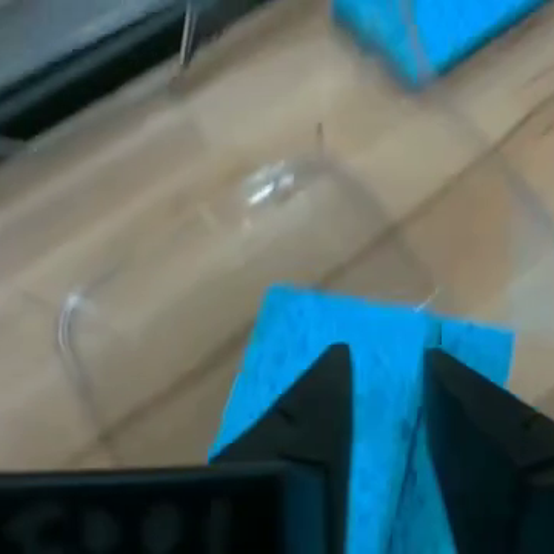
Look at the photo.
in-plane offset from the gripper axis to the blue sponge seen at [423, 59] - right: 0.03 metres; up: 0.08 metres
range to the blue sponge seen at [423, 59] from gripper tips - 0.23 metres
